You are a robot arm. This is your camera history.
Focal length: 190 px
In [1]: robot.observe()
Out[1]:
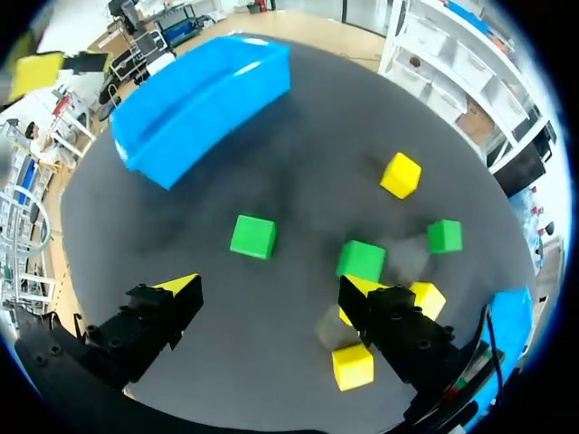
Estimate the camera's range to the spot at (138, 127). Approximately 23.1 centimeters.
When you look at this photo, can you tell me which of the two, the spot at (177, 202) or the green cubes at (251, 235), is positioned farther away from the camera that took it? The spot at (177, 202).
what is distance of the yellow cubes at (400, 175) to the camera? Approximately 15.2 centimeters.
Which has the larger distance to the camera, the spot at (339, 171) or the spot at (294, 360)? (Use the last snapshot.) The spot at (339, 171).
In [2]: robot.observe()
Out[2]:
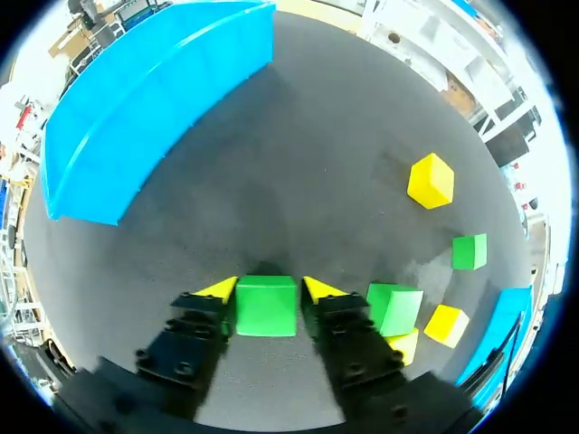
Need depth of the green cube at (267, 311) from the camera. Approximately 8.8 centimeters.
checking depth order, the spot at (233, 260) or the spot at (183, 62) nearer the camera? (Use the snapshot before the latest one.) The spot at (233, 260).
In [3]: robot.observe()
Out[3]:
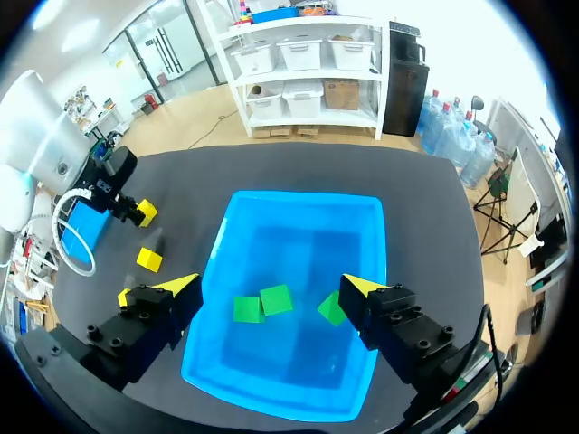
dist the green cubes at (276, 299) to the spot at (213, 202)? Approximately 20.7 centimeters.
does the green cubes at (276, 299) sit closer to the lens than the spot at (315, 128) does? Yep.
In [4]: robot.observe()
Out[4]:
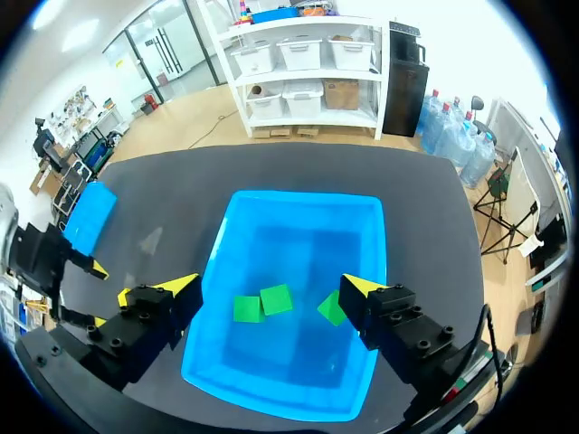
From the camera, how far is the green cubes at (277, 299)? Approximately 18.5 centimeters.
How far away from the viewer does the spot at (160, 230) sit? Approximately 31.8 centimeters.
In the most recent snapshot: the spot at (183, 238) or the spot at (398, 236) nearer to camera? The spot at (398, 236).
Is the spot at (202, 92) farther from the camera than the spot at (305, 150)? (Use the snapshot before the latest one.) Yep.
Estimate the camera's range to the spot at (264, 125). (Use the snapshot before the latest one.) Approximately 146.9 centimeters.
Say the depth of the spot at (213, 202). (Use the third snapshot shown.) Approximately 32.4 centimeters.
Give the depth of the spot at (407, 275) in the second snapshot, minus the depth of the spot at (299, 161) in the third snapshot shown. -22.2 centimeters.
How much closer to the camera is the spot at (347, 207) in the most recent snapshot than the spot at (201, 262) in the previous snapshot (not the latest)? 7.1 centimeters.
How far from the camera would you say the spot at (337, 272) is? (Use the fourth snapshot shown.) Approximately 21.8 centimeters.
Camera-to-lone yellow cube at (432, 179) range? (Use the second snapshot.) Approximately 9.9 centimeters.
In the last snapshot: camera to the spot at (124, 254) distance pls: Approximately 30.7 centimeters.
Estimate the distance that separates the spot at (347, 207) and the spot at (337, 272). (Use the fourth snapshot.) Approximately 8.1 centimeters.
